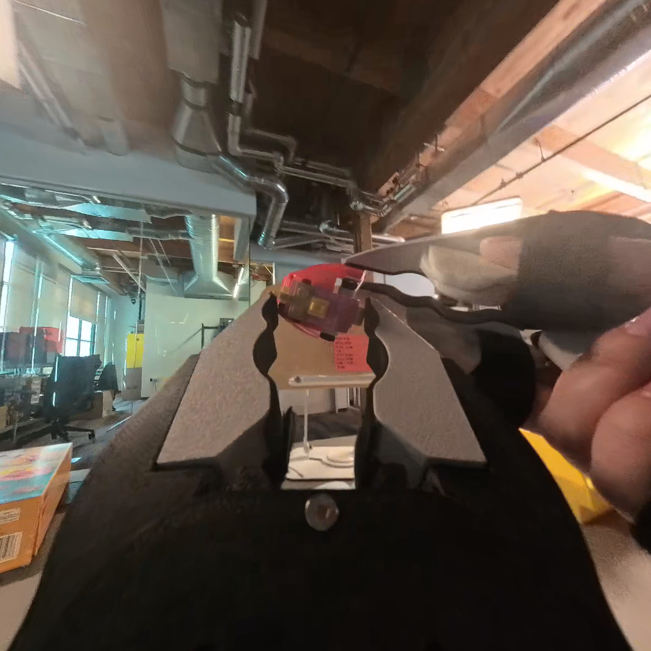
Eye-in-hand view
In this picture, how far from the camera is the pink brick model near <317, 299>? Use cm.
11.7
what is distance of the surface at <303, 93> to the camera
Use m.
2.652
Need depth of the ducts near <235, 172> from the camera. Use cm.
269.5
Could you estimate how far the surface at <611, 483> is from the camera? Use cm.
7.1
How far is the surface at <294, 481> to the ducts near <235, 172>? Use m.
2.977
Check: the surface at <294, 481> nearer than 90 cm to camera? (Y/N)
Y
